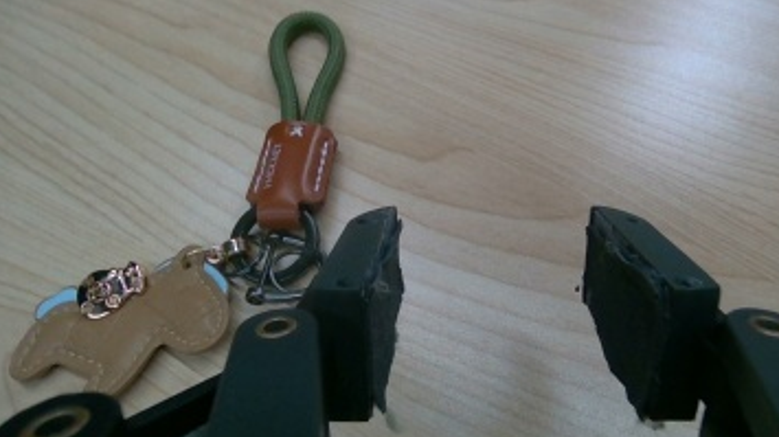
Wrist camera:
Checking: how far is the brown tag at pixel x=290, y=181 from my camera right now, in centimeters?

15.2 cm.

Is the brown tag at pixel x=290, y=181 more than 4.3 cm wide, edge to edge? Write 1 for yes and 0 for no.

0

